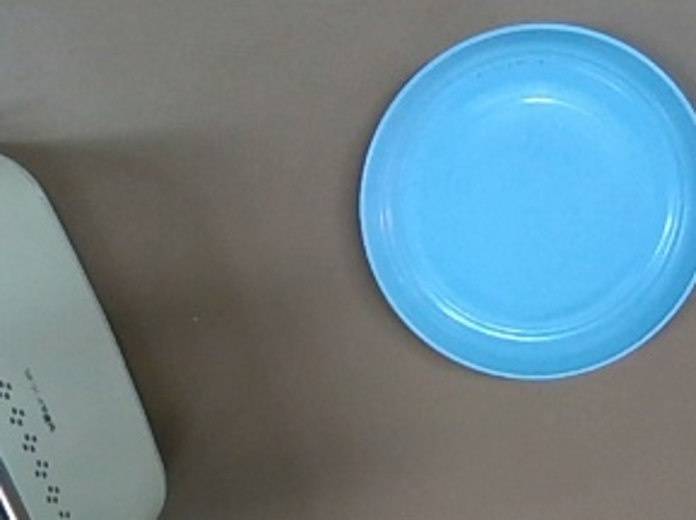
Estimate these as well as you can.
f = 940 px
If the two vertical halves of the frame changed places, would the blue plate at pixel column 540, row 188 be found to the right of the centre line? Answer: No.
If the goal is to get the blue plate at pixel column 540, row 188 farther from the photo's vertical midline, should I tap its right or left side? Answer: Left.
